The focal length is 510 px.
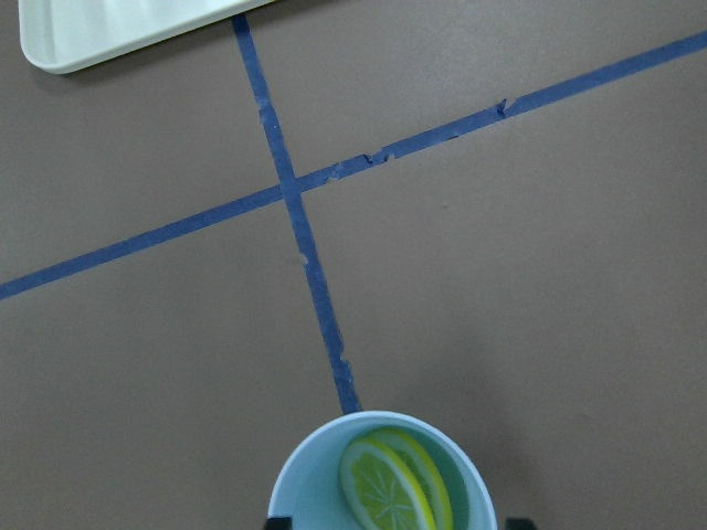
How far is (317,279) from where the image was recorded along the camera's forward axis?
0.283 m

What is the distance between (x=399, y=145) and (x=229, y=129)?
0.350 feet

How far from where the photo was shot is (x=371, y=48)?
313 mm

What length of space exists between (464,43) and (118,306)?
257 mm

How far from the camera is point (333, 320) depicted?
0.276m

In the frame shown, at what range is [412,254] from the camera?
0.277m

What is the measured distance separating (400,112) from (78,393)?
24.7 cm

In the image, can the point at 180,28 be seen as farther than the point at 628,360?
Yes

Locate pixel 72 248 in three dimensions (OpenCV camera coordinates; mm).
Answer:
(-175, -9, 316)

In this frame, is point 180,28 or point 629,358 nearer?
point 629,358

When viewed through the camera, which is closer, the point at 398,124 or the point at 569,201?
the point at 569,201

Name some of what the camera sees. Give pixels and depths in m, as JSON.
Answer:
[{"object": "cup", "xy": [295, 478], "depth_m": 0.197}, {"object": "slice", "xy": [390, 486], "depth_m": 0.227}]

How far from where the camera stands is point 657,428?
237mm

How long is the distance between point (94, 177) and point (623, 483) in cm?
34.1

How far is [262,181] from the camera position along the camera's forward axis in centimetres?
30.4

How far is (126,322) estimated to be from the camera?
11.71 inches

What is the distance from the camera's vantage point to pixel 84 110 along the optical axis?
1.114 ft

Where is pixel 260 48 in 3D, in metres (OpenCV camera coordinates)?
(-0.061, -0.138, 0.327)
